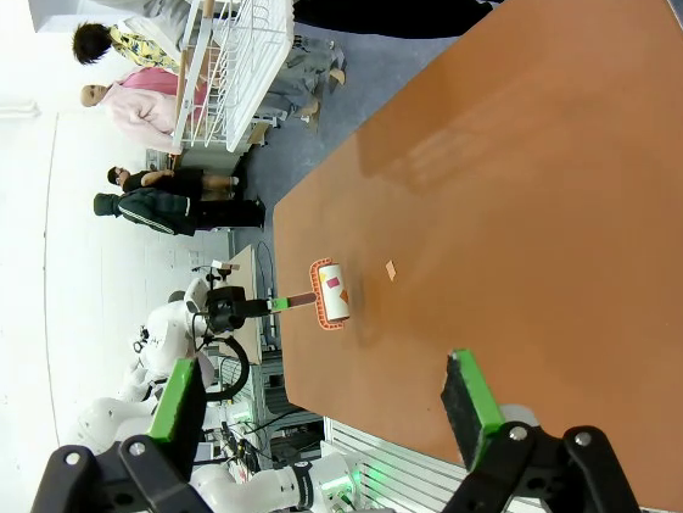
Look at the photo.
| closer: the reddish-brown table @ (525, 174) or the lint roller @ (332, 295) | reddish-brown table |
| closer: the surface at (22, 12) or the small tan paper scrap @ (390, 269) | small tan paper scrap @ (390, 269) |
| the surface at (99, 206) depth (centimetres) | 280 |
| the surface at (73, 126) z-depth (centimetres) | 333 |
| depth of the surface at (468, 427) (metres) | 0.12 |
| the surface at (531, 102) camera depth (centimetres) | 49 |
